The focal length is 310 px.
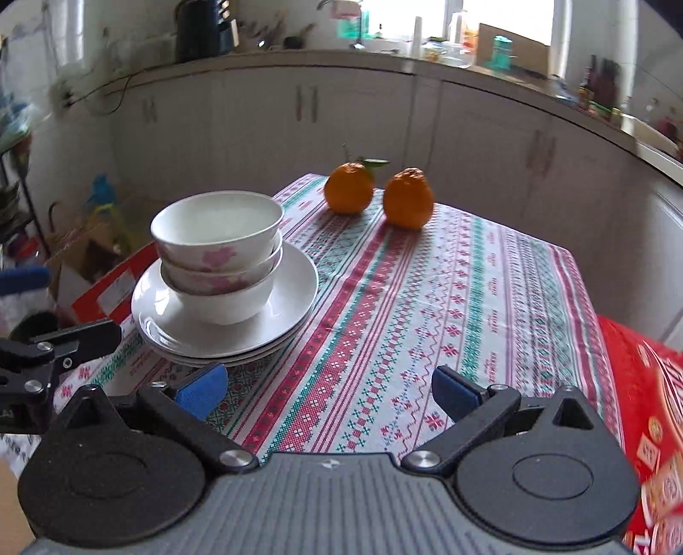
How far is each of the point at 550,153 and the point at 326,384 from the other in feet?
3.430

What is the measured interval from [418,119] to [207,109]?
853mm

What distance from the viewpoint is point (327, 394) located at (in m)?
0.255

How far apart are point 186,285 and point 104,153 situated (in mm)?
1760

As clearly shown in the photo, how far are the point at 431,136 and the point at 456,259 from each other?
70.7cm

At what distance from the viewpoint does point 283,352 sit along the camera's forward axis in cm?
28.5

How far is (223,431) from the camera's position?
0.220 meters

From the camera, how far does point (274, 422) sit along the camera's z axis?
232 millimetres

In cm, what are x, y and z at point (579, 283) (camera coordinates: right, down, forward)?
(40.9, -1.6, 40.4)

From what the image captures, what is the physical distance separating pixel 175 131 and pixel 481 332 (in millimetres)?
1488

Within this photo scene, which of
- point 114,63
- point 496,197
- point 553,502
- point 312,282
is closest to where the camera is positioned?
point 553,502

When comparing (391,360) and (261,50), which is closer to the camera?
(391,360)

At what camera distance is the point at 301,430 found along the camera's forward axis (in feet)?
0.746

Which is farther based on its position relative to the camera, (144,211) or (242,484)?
(144,211)

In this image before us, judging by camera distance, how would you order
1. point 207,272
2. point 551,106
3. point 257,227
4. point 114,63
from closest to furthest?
1. point 207,272
2. point 257,227
3. point 551,106
4. point 114,63

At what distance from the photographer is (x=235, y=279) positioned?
0.224 meters

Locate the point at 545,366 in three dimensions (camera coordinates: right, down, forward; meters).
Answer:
(0.232, 0.079, 0.281)

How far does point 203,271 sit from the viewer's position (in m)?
0.213

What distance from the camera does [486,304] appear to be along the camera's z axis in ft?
1.158

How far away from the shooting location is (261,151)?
45.88 inches

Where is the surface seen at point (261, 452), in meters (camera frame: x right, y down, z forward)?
(-0.051, 0.118, 0.211)

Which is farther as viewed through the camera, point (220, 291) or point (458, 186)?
point (458, 186)

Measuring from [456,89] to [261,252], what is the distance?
94.4 cm
